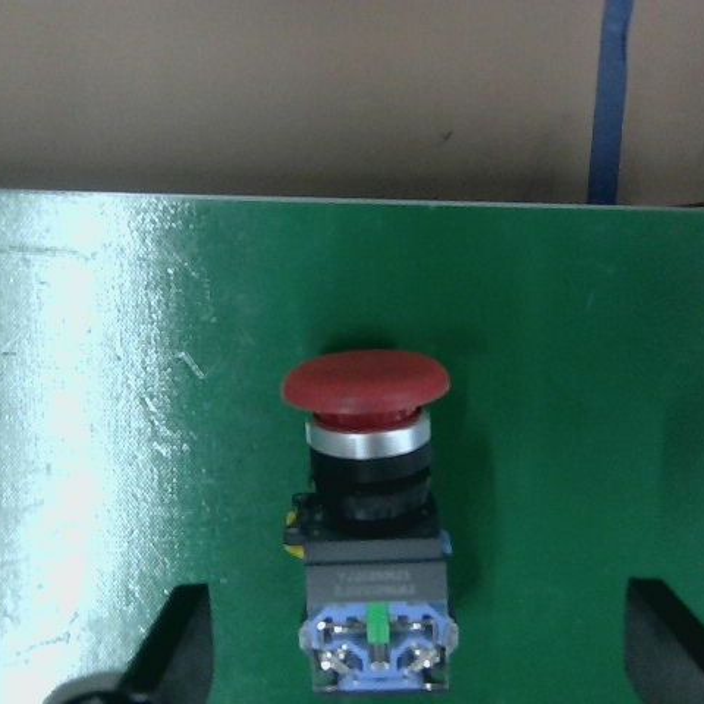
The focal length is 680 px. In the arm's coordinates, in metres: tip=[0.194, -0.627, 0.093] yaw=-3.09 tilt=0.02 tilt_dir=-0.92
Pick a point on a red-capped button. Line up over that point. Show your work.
Red-capped button: at (363, 389)
Spot straight below the gripper: (414, 597)
Offset right in the image ≈ -0.011 m
Offset up in the image ≈ 0.050 m
Image right, in the arm's axes = (cos(yaw), sin(yaw)) = (cos(-3.09), sin(-3.09)) = (-0.999, -0.052)
Image up, in the arm's axes = (-sin(yaw), cos(yaw)) = (0.052, -0.999)
Move = offset right × image right + offset up × image up = -0.011 × (-0.999, -0.052) + 0.050 × (0.052, -0.999) = (0.014, -0.049) m
New position = tip + move = (0.194, -0.627) + (0.014, -0.049) = (0.208, -0.676) m
Length of the move = √(0.014² + (-0.049)²) = 0.051 m
Lined up already (within 0.02 m)? 0.051 ≥ 0.02, so no
